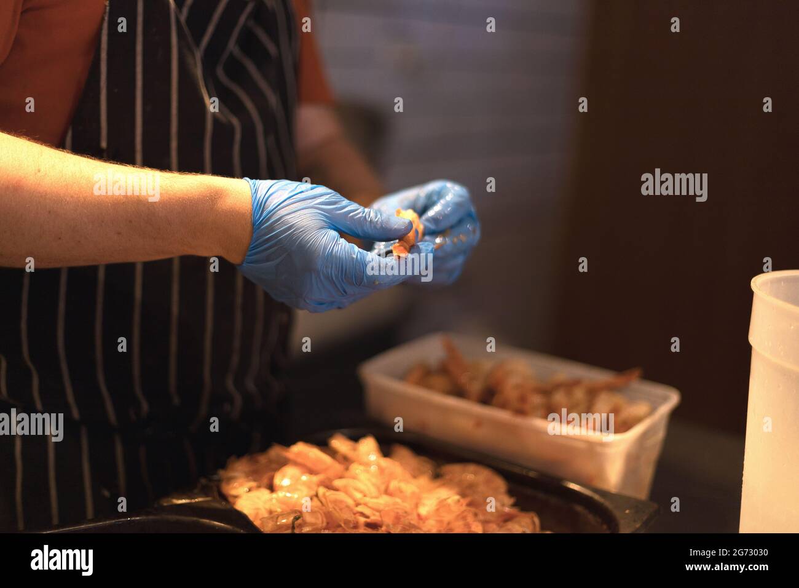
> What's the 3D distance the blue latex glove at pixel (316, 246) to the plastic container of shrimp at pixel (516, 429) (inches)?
10.6
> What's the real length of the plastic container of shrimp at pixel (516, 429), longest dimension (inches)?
10.9
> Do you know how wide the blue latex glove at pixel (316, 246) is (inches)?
3.6
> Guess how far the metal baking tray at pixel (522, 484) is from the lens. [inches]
38.1
